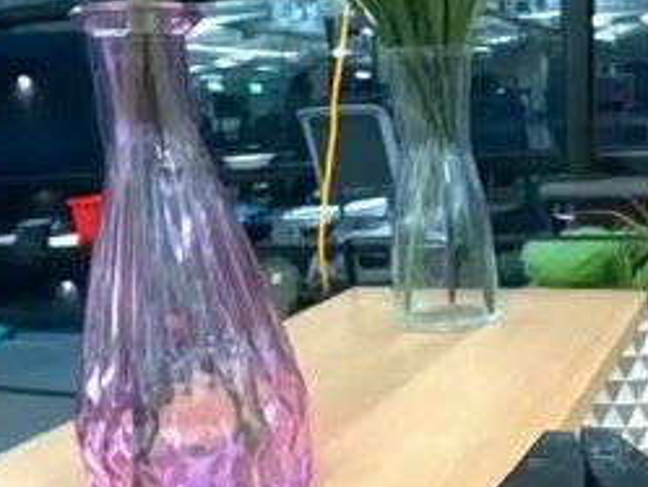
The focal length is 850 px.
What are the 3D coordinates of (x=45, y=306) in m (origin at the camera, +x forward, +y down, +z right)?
(4.202, 0.305, -1.272)

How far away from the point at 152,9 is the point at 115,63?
1.7 cm

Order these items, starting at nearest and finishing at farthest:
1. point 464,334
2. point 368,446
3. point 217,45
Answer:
point 368,446 < point 464,334 < point 217,45

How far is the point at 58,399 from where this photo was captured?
348.8 cm

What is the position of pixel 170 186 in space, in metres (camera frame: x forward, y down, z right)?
(0.244, -0.015, -0.040)

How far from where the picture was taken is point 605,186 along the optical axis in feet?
3.63

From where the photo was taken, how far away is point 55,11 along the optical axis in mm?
3919

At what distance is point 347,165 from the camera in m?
2.86

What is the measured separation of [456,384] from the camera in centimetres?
35.7

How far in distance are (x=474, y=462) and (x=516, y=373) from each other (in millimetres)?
94

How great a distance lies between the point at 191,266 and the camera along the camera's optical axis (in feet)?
0.80

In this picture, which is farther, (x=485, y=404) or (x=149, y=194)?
(x=485, y=404)

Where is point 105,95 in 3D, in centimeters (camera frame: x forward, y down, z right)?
(24.5, -3.9, -5.7)

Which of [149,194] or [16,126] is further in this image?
[16,126]

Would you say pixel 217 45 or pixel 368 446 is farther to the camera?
pixel 217 45

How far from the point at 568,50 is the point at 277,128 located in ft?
8.62

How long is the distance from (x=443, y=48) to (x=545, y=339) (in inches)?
6.05

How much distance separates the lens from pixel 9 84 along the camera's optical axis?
408.0cm

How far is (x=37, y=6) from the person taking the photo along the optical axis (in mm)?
3944

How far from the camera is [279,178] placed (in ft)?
11.72

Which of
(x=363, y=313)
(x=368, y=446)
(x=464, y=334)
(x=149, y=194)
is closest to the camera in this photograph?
(x=149, y=194)

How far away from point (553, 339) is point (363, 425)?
132mm

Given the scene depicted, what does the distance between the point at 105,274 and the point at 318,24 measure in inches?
136.41
